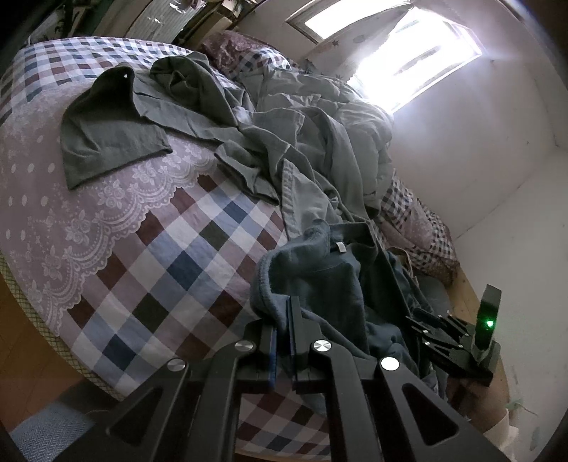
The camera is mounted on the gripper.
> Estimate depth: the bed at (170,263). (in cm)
16.3
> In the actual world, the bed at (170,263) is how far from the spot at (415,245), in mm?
1207
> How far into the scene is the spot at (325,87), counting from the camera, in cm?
67.1
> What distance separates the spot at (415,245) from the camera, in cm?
103.4
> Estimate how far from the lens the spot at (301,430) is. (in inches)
7.3
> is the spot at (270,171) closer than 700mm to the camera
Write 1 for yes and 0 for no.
1
